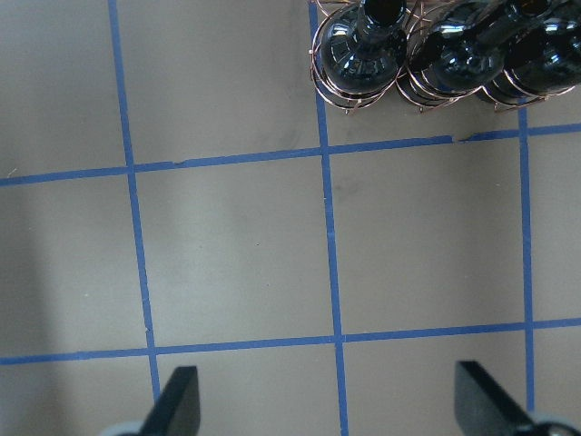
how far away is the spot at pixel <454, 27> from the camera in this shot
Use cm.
33.2cm
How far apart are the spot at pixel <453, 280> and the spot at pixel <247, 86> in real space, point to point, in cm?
35.0cm
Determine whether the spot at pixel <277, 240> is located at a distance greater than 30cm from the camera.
Yes
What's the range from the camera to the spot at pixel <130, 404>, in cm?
56.2cm
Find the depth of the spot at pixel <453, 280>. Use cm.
52.4cm
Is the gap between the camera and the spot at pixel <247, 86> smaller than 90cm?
Yes
